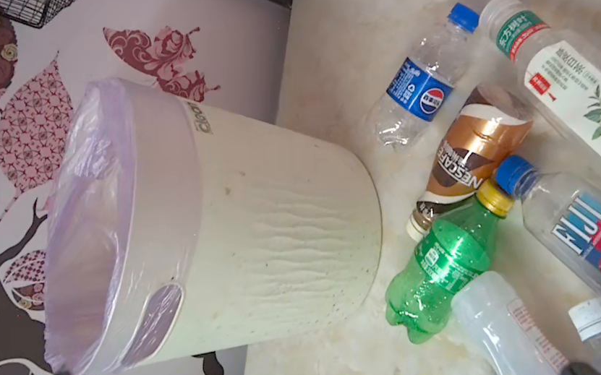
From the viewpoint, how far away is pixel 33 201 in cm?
64.6

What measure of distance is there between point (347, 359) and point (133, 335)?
281mm

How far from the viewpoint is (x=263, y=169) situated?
47.7cm

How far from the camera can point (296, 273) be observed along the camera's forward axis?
0.496 metres

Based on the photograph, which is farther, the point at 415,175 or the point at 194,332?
the point at 415,175

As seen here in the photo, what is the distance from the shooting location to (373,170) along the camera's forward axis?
59.6 centimetres

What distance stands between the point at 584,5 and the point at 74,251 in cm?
58.3

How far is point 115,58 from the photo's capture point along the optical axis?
684 millimetres

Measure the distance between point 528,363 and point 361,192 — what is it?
24.4cm

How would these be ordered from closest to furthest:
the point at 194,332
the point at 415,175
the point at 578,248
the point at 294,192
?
the point at 578,248
the point at 194,332
the point at 294,192
the point at 415,175

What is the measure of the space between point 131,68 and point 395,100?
405mm

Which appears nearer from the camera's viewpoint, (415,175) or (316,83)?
(415,175)

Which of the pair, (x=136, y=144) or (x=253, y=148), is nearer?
(x=136, y=144)

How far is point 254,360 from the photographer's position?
75.9 centimetres

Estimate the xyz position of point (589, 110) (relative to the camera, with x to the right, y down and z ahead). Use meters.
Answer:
(0.211, -0.053, 0.344)

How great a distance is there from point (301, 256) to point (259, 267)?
0.168ft

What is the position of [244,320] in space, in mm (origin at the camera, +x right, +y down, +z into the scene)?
(-53, 114, 484)

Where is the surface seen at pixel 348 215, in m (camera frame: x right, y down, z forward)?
(0.053, 0.026, 0.543)

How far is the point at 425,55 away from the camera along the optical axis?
0.484 m

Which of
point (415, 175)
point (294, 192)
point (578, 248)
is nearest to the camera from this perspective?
point (578, 248)

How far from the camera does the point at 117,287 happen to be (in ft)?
1.258

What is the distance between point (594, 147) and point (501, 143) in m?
0.082

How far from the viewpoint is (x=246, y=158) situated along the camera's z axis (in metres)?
0.469
